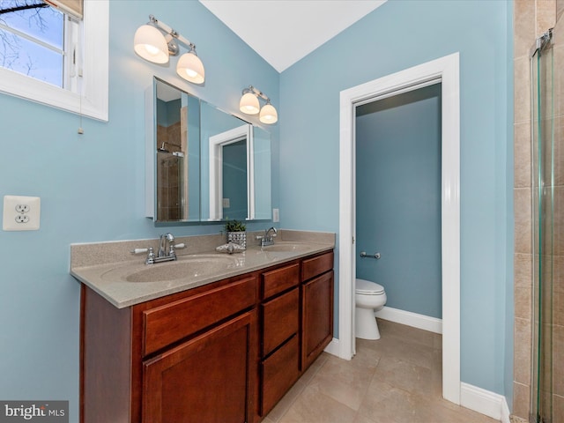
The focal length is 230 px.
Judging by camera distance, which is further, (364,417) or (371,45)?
(371,45)

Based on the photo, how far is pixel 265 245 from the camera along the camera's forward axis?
1829 millimetres

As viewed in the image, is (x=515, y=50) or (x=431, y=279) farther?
(x=431, y=279)

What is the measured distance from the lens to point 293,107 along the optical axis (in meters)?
2.13

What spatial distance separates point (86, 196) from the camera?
40.6 inches

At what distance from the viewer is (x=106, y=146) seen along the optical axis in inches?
42.8

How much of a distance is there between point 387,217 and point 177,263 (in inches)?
84.6

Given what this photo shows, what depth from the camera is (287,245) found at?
6.17 feet

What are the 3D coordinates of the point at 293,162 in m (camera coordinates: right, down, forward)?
(0.10, -0.45, 2.12)

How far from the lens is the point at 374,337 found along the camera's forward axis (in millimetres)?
2043

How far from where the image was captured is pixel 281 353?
1.24m

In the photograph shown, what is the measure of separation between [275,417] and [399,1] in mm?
2729

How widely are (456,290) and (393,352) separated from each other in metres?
0.85

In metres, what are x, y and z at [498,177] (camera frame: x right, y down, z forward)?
(1.19, -0.19, 1.25)

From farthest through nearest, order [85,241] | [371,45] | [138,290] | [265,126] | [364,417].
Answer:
[265,126]
[371,45]
[364,417]
[85,241]
[138,290]

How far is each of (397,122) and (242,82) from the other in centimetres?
167

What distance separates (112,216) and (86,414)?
0.85 m

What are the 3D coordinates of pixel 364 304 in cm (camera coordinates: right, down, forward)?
(72, 81, 199)

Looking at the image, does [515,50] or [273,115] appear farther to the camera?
[273,115]

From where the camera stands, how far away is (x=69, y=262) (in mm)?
975

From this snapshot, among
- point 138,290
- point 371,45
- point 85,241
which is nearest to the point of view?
point 138,290

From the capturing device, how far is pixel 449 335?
1358 mm

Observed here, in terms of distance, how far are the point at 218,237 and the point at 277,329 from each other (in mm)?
710
